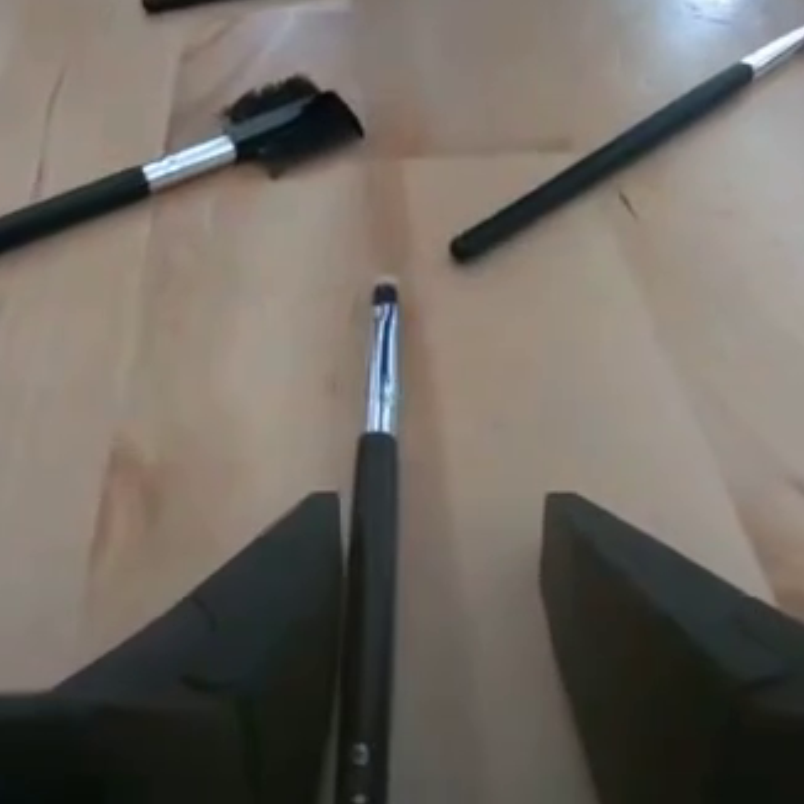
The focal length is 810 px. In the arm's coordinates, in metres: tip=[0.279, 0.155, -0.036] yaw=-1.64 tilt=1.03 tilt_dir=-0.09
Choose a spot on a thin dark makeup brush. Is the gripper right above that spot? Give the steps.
Thin dark makeup brush: at (376, 479)
Where the gripper would land: (451, 532)
Gap right in the image ≈ -0.010 m
Gap up in the image ≈ 0.001 m
Image right, in the arm's axes = (cos(yaw), sin(yaw)) = (cos(-1.64), sin(-1.64)) = (-0.069, -0.998)
Image up, in the arm's axes = (-sin(yaw), cos(yaw)) = (0.998, -0.069)
Move = gap right × image right + gap up × image up = -0.010 × (-0.069, -0.998) + 0.001 × (0.998, -0.069) = (0.002, 0.010) m
Target = tip + move = (0.279, 0.155) + (0.002, 0.010) = (0.281, 0.165) m
Distance to move = √(0.002² + 0.010²) = 0.010 m
Lined up (within 0.02 m)? 0.010 < 0.02, so yes
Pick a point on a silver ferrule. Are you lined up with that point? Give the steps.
Silver ferrule: at (213, 154)
Where the gripper would land: (451, 532)
Gap right in the image ≈ -0.039 m
Gap up in the image ≈ 0.071 m
Image right, in the arm's axes = (cos(yaw), sin(yaw)) = (cos(-1.64), sin(-1.64)) = (-0.069, -0.998)
Image up, in the arm's axes = (-sin(yaw), cos(yaw)) = (0.998, -0.069)
Move = gap right × image right + gap up × image up = -0.039 × (-0.069, -0.998) + 0.071 × (0.998, -0.069) = (0.074, 0.034) m
Target = tip + move = (0.279, 0.155) + (0.074, 0.034) = (0.353, 0.189) m
Distance to move = √(0.074² + 0.034²) = 0.081 m
Lined up (within 0.02 m)? 0.081 ≥ 0.02, so no
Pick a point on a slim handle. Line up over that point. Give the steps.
Slim handle: at (694, 104)
Where the gripper would land: (451, 532)
Gap right in the image ≈ 0.051 m
Gap up in the image ≈ 0.086 m
Image right, in the arm's axes = (cos(yaw), sin(yaw)) = (cos(-1.64), sin(-1.64)) = (-0.069, -0.998)
Image up, in the arm's axes = (-sin(yaw), cos(yaw)) = (0.998, -0.069)
Move = gap right × image right + gap up × image up = 0.051 × (-0.069, -0.998) + 0.086 × (0.998, -0.069) = (0.082, -0.057) m
Target = tip + move = (0.279, 0.155) + (0.082, -0.057) = (0.361, 0.098) m
Distance to move = √(0.082² + (-0.057)²) = 0.100 m
Lined up to begin with (within 0.02 m)? 0.100 ≥ 0.02, so no
